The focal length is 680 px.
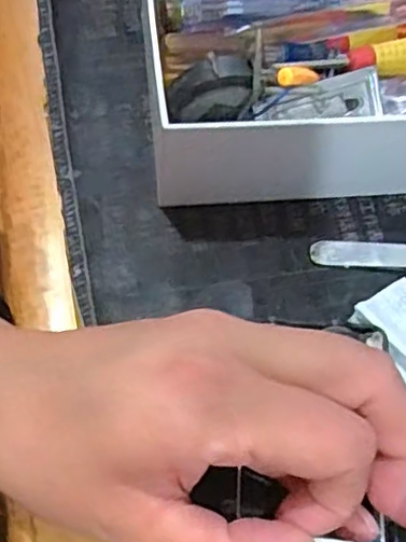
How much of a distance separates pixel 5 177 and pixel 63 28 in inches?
2.96

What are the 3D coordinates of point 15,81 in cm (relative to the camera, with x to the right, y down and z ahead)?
(-8.1, -8.1, 29.8)

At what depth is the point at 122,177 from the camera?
0.28 m

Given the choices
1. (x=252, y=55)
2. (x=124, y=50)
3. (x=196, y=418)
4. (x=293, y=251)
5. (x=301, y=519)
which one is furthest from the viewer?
(x=124, y=50)

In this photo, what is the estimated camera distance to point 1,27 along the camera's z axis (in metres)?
0.31

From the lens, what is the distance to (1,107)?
0.29 meters

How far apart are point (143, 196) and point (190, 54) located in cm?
5.6

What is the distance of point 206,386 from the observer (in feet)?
0.55

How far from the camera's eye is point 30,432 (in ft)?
0.59

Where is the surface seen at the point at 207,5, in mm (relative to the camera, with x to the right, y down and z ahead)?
(1, -105, 281)

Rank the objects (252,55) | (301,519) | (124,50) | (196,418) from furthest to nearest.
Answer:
1. (124,50)
2. (252,55)
3. (301,519)
4. (196,418)

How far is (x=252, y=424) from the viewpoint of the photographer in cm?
16.5

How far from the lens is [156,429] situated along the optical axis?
165 mm

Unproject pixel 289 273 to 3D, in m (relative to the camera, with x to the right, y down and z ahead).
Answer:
(0.034, 0.001, 0.267)

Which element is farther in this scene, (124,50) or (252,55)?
(124,50)

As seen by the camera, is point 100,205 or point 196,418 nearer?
point 196,418

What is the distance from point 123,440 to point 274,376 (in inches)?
1.69

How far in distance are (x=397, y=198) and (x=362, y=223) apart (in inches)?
0.75

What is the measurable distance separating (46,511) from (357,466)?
8.6 cm

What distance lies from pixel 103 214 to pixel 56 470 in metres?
0.12

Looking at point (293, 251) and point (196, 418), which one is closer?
point (196, 418)

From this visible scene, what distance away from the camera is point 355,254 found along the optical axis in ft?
0.89

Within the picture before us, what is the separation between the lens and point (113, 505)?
0.18 m
